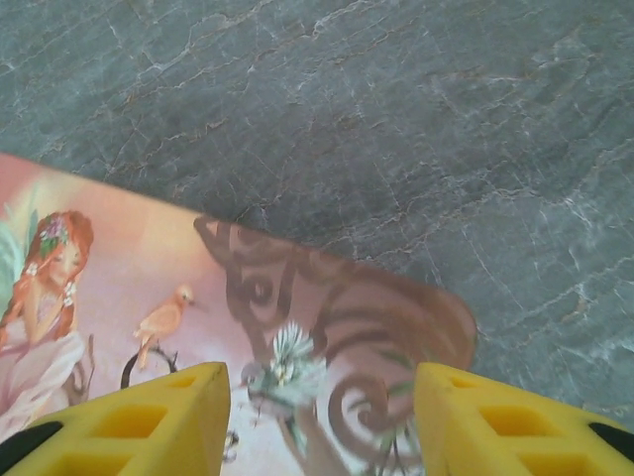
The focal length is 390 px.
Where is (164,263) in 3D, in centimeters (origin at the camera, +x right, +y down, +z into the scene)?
(-6.3, 1.1, 15.6)

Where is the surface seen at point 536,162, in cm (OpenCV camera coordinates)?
(11.5, -3.9, 20.5)

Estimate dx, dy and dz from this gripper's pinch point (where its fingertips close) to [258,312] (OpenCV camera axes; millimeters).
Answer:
(-24, -6, 51)

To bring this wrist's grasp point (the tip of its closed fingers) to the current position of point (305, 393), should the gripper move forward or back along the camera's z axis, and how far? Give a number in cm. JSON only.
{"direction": "forward", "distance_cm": 4.5}

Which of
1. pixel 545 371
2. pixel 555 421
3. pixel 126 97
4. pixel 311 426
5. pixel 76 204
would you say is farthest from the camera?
pixel 126 97

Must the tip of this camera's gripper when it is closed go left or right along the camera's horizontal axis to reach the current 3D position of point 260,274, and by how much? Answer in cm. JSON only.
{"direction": "left", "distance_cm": 2.3}

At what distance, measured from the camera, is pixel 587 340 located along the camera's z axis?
0.188m

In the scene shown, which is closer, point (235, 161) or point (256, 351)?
point (256, 351)

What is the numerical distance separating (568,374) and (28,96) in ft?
1.360

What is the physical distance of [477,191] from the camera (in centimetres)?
21.0

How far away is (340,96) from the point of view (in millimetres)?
239

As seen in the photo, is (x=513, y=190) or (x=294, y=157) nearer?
(x=513, y=190)

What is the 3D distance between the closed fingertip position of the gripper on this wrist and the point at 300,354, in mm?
48

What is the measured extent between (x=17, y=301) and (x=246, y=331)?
112 millimetres

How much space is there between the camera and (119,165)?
0.274 metres

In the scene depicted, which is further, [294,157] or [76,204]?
[294,157]

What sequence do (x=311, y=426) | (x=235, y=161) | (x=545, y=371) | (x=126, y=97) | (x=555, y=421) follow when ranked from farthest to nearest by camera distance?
(x=126, y=97) → (x=235, y=161) → (x=545, y=371) → (x=311, y=426) → (x=555, y=421)

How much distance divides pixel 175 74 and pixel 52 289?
0.568 ft

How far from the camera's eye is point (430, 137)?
22.1 centimetres

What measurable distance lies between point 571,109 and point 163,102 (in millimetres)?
255

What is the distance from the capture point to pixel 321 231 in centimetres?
23.0

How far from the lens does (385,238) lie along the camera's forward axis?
8.66 inches

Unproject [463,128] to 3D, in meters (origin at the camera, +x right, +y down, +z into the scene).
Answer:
(0.080, -0.060, 0.217)

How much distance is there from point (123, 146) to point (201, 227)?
0.545ft

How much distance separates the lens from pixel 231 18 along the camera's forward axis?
0.876ft

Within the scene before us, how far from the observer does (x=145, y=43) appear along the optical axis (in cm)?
28.3

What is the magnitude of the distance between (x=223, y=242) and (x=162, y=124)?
161 millimetres
